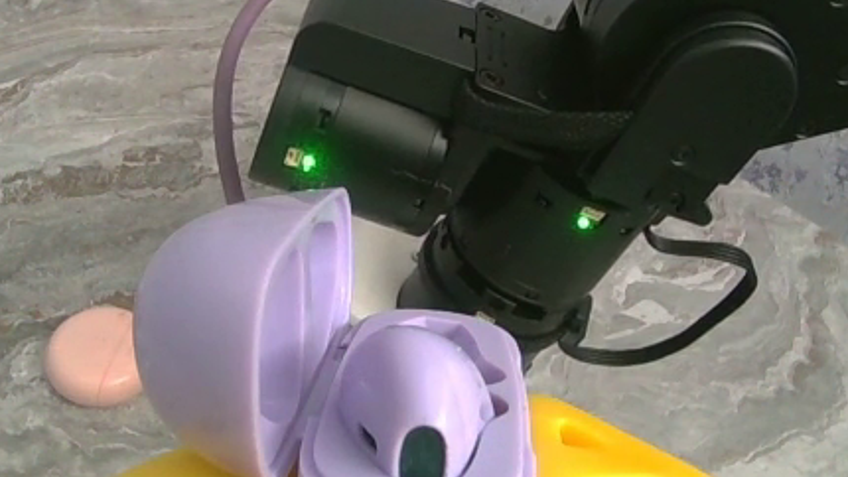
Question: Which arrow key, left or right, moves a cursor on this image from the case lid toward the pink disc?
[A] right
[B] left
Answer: [B] left

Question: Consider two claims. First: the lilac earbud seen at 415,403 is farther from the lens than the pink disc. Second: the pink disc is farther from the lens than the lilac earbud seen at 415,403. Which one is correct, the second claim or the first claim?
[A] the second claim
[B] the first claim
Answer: [A] the second claim

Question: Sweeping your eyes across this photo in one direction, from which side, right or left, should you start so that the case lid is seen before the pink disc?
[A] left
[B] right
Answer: [B] right

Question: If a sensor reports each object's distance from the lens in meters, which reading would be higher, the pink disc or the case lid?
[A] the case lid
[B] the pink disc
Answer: [B] the pink disc

